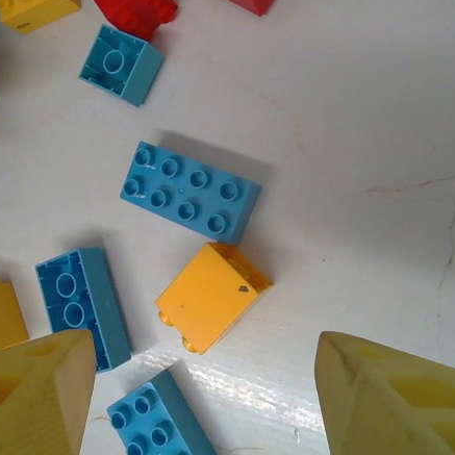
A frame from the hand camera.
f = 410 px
Query: After the wrist spins the camera 360 degrees about its viewing axis, where does the blue lego near (122, 65) appear, left or right?
Result: left
Query: After applying np.flipud to the image, which would appear higher, the yellow-orange lego near (219, 285) or the blue lego near (122, 65)?
Result: the yellow-orange lego
Query: Starting at the yellow-orange lego near (219, 285) in the picture, which direction, left or right, leads horizontally to the blue lego near (122, 65)?
Result: left
Query: Going sideways from the right border of the picture to the yellow-orange lego near (219, 285), would the path cross the blue brick near (75, 280)'s horizontal position?
Result: no
